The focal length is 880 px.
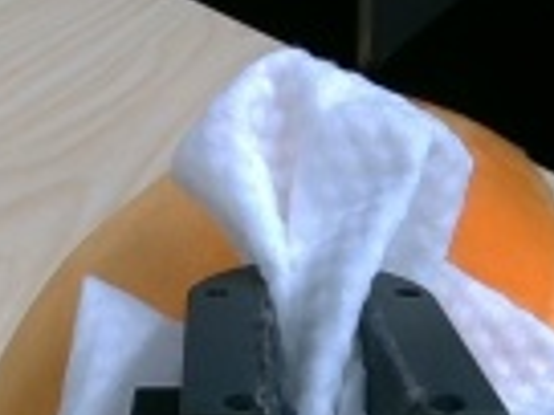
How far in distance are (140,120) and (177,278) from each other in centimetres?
25.0

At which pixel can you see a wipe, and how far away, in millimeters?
(336,201), 110 millimeters

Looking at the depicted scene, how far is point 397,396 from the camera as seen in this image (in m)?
0.080

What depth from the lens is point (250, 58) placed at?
46.2cm

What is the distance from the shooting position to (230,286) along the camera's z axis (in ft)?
0.325

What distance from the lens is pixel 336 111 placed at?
0.114 meters

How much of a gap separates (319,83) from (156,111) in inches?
10.53

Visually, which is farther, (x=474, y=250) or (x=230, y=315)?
(x=474, y=250)

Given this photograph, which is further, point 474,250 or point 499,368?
point 474,250

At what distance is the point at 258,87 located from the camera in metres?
0.121

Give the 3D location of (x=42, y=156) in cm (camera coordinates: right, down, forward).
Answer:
(-8.6, -1.8, 31.9)

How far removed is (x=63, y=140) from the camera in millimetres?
332

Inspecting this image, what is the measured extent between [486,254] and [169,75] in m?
0.301

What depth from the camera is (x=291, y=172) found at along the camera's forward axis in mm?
114

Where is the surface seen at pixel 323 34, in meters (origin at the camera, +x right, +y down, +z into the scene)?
(0.031, -0.117, 0.614)

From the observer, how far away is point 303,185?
0.112m

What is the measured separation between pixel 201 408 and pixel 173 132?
0.992 ft
